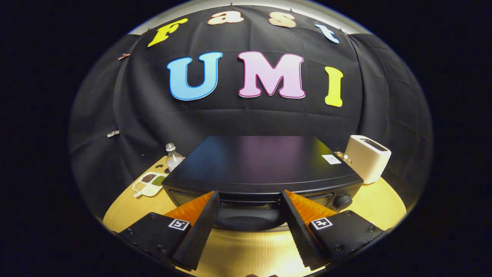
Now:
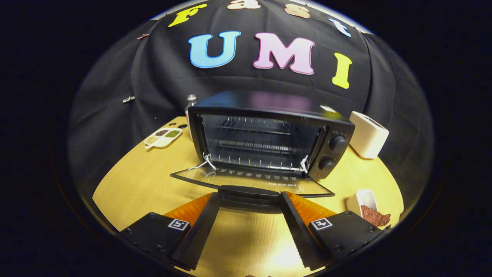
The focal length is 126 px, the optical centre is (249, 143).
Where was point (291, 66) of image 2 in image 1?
[280, 91]
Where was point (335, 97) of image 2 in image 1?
[329, 118]
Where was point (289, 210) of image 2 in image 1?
on the gripper
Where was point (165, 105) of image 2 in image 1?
[150, 143]
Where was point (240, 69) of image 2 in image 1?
[224, 100]
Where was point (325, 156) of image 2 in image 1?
hidden
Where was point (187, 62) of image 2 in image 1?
[167, 93]
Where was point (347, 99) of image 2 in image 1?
[341, 118]
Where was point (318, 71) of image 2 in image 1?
[309, 92]
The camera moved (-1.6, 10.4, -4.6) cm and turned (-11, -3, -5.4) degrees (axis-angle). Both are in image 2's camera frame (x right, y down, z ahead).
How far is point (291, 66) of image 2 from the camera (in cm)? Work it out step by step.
Match in image 1: (280, 91)
Lens distortion: too large to triangulate
Depth ~ 56.3 cm
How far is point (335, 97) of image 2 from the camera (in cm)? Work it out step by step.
Match in image 1: (329, 118)
Lens distortion: too large to triangulate
Depth ~ 63.9 cm
